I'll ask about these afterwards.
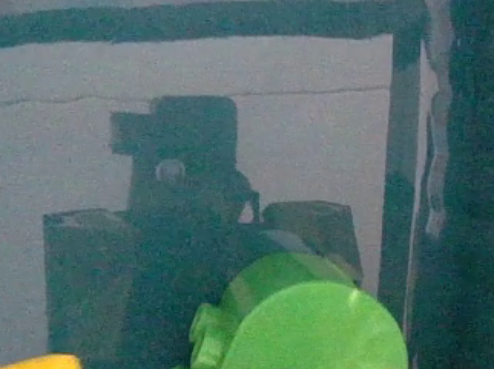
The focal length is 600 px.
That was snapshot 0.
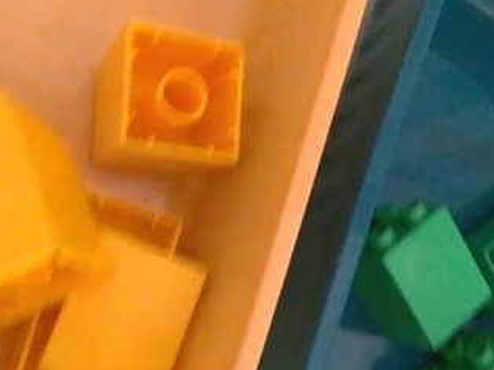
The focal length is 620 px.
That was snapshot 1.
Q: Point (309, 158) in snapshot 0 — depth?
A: 15.0 centimeters
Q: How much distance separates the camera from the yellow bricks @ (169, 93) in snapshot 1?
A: 17.0 centimeters
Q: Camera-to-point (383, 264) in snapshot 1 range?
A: 19.7 centimeters
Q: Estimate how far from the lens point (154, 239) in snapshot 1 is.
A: 18.2 centimeters
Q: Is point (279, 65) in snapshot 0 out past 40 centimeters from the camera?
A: no
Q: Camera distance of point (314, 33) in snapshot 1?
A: 16.9 centimeters
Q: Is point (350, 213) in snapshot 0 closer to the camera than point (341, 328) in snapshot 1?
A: yes
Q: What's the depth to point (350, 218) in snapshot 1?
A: 15.6 centimeters
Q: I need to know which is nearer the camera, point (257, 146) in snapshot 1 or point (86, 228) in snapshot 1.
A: point (86, 228) in snapshot 1
